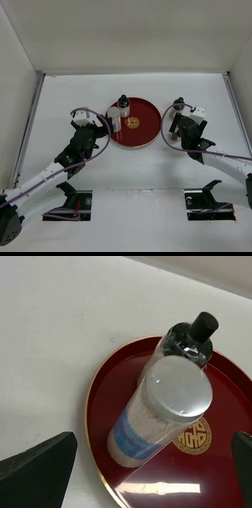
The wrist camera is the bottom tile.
Would the red tray at column 224, row 496 remain out ahead of the end effector after it moves 10 centimetres forward?
A: No B: Yes
A
Tell me the sideways distance I'd have to cover to line up with the red tray at column 224, row 496.
A: right 9 centimetres B: left 9 centimetres
A
